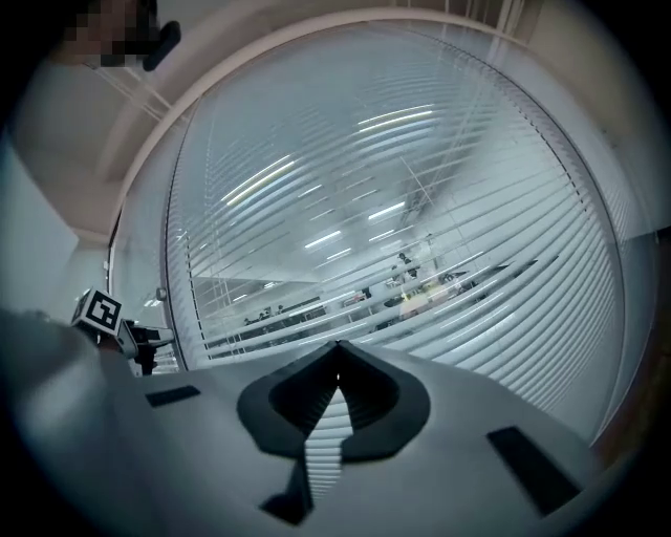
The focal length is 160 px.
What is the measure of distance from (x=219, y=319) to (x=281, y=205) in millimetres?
240

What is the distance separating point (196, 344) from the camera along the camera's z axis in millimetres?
253

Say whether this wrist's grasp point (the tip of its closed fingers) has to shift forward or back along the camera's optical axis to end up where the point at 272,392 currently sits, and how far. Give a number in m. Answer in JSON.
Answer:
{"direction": "back", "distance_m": 0.053}

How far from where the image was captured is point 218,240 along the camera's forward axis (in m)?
0.268

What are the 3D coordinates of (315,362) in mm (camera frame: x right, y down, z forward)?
(-12, 53, 80)

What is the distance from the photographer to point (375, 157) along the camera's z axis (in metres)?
0.226

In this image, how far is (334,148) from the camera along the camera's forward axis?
233 mm

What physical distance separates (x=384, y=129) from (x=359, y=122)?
1.94 inches

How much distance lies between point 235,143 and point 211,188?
0.131m

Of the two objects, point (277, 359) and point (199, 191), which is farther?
point (199, 191)

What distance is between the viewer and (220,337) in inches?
9.41

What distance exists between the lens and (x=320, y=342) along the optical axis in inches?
8.10

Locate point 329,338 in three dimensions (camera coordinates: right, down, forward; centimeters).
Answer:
(-0.9, 9.7, 20.1)

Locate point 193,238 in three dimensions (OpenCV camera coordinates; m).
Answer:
(-0.323, -0.063, 0.284)

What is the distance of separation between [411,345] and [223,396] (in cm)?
36.0

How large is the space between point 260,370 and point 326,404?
0.626 ft

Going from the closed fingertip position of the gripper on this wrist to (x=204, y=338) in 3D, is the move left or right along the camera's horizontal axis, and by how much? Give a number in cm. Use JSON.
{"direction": "left", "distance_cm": 26.4}

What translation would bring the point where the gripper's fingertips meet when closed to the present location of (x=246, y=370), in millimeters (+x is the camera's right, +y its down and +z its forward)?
(-146, 126, 114)

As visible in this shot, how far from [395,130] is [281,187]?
0.224 meters

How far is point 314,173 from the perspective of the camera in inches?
9.24

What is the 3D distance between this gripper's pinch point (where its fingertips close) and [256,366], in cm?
20.1

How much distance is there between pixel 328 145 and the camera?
23.7 centimetres

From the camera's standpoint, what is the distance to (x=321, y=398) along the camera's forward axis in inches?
3.23
